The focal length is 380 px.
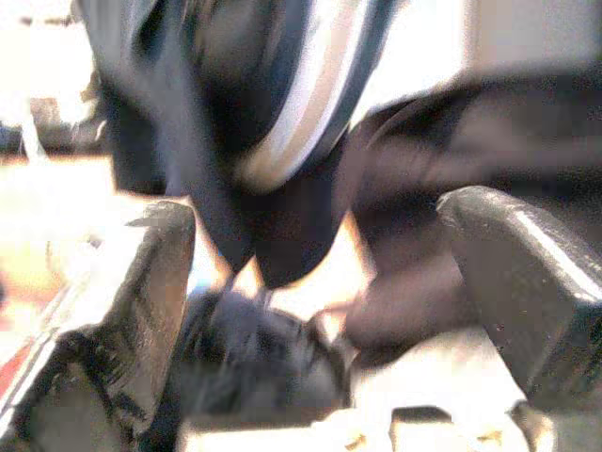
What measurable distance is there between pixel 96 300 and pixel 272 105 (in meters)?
0.222

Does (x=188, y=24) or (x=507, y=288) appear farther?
(x=188, y=24)

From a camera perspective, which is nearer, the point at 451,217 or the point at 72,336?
the point at 72,336

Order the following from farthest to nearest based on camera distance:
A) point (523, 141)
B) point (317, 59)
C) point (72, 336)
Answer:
point (317, 59)
point (523, 141)
point (72, 336)

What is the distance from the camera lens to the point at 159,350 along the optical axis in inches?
2.84

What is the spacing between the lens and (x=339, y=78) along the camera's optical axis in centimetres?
21.9

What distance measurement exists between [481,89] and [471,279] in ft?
0.361

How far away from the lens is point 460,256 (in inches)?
3.83

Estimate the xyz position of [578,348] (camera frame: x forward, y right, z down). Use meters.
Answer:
(0.061, 0.045, 0.021)

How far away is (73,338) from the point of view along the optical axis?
5.4cm

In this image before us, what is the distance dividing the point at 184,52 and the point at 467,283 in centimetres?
22.1

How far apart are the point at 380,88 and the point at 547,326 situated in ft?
0.572

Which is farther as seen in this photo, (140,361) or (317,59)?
(317,59)

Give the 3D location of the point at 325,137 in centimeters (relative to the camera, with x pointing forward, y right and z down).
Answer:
(25.1, 1.7, -5.5)

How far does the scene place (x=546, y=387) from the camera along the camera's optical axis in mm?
66

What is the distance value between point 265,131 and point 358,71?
0.280ft

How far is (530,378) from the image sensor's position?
69mm

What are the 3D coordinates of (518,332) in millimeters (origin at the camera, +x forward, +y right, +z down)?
(73, 43, 22)

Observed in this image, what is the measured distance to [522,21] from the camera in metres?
0.164

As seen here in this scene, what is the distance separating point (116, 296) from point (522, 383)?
74mm

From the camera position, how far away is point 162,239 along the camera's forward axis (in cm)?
7.0

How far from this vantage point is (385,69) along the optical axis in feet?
0.676

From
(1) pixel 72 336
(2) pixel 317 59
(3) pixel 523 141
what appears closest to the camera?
(1) pixel 72 336
